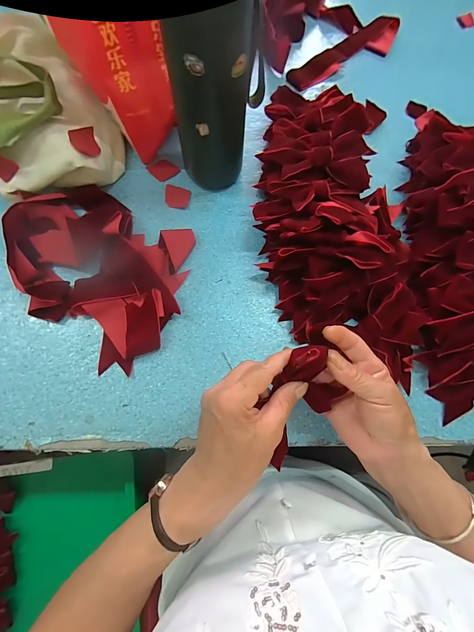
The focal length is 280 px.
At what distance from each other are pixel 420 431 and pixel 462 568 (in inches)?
5.96

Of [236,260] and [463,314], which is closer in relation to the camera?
[463,314]

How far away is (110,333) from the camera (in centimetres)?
33.5

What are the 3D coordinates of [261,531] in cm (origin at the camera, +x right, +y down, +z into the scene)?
(2.2, 19.4, 25.5)

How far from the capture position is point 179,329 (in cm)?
34.5

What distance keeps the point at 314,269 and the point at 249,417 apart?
19.0cm

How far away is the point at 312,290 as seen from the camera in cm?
32.3

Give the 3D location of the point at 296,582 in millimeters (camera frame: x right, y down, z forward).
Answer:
(40, 180, 191)

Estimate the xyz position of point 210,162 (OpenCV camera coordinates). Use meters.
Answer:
(-0.034, -0.195, 0.360)

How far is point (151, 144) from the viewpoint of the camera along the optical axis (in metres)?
0.38

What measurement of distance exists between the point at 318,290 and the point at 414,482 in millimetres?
201

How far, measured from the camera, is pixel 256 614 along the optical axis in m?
0.17

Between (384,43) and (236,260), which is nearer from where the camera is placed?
(236,260)

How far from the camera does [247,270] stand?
1.218 feet

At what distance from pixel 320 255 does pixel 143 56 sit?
296 millimetres

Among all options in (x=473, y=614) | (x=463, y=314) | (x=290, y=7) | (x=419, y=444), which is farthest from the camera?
(x=290, y=7)

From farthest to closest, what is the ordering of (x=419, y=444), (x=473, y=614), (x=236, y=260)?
(x=236, y=260), (x=419, y=444), (x=473, y=614)

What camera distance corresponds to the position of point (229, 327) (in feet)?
1.14

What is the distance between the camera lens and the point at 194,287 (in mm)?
362

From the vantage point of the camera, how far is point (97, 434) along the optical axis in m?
0.31

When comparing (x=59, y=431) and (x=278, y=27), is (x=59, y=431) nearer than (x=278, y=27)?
Yes

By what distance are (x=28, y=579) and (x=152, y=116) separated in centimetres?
73.6

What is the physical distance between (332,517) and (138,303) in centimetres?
30.1
